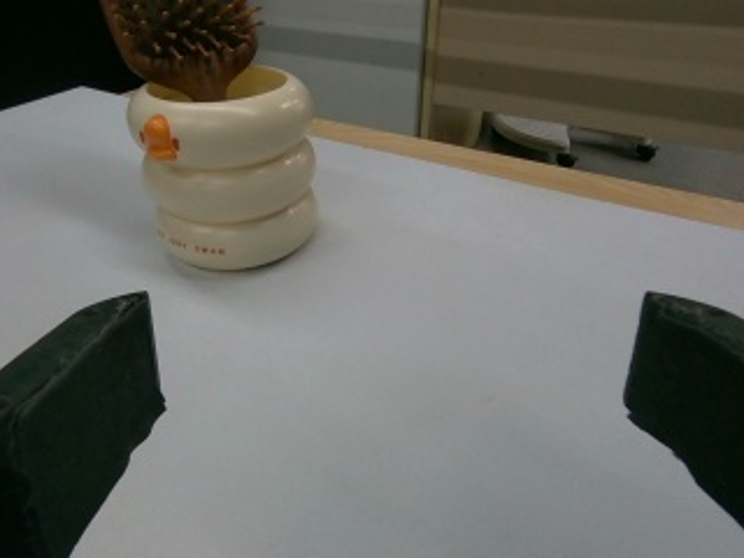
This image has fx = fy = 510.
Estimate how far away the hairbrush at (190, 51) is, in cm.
27.8
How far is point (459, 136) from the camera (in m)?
1.825
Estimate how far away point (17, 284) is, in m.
0.298
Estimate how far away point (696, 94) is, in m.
1.153
